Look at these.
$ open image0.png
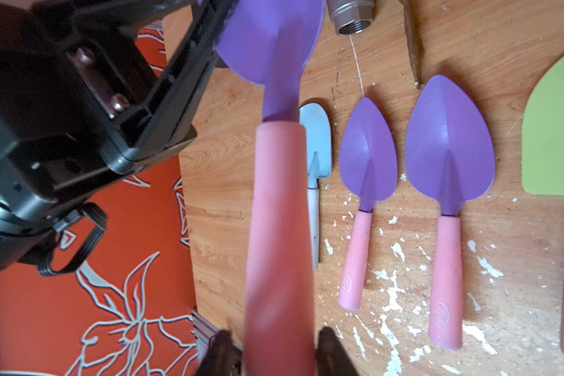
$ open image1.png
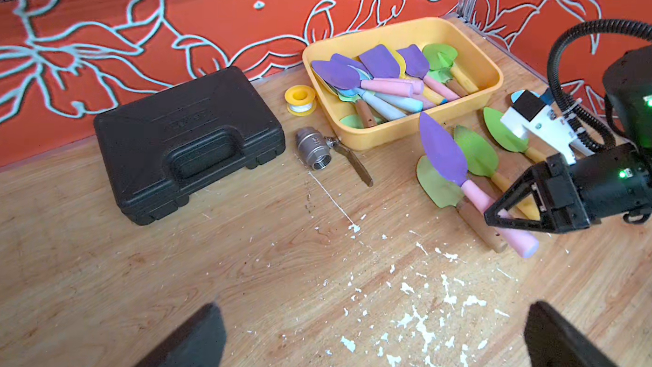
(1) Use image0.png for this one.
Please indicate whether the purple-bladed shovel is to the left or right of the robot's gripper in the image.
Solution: right
